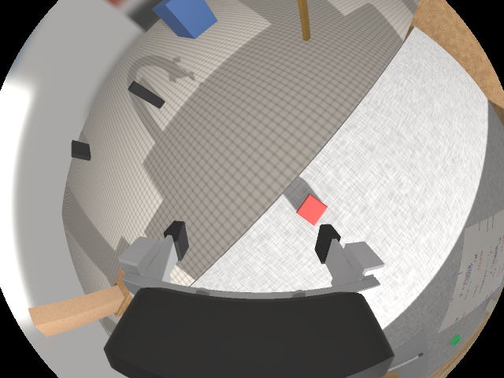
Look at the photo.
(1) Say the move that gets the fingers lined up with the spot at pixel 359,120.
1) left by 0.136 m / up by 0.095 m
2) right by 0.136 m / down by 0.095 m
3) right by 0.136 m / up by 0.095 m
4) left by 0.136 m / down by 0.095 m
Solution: 3) right by 0.136 m / up by 0.095 m
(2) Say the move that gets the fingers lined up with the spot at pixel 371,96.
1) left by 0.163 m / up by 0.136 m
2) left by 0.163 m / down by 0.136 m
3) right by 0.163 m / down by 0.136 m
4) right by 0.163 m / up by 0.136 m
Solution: 4) right by 0.163 m / up by 0.136 m
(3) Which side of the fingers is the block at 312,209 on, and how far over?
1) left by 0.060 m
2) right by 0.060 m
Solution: 2) right by 0.060 m
